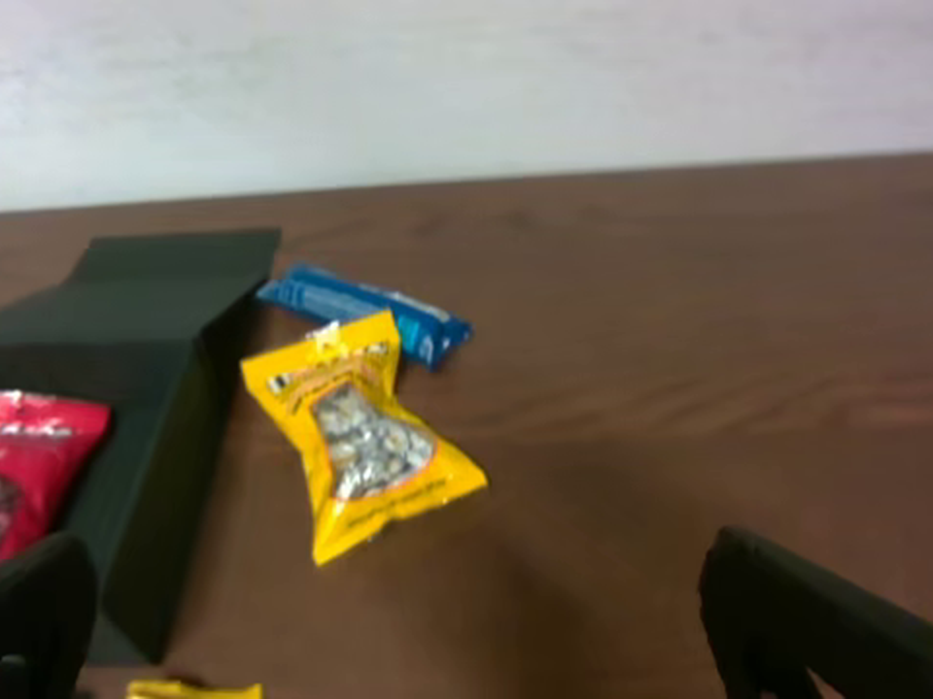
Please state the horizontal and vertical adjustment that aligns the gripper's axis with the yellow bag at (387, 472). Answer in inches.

left by 0.2; down by 6.1

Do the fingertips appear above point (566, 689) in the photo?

yes

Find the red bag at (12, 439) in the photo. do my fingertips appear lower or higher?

lower

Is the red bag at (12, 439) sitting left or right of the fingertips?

left

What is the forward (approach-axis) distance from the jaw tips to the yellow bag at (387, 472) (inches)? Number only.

9.5

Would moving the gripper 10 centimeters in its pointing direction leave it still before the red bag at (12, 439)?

yes

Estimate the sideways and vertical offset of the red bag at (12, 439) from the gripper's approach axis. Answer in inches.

left by 9.9; down by 6.1

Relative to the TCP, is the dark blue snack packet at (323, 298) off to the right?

no

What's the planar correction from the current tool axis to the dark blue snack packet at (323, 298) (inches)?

left by 2.2; down by 3.9

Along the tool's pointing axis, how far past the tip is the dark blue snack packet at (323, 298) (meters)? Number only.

0.394

